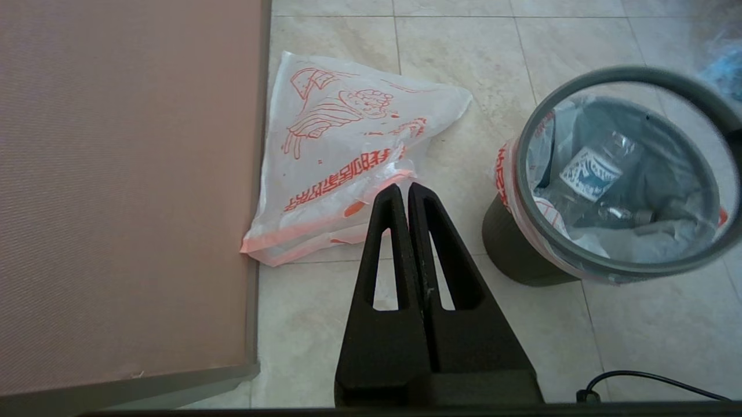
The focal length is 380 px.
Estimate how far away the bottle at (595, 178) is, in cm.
52.6
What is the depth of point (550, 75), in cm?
92.3
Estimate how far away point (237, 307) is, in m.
0.521
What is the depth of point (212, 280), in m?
0.451
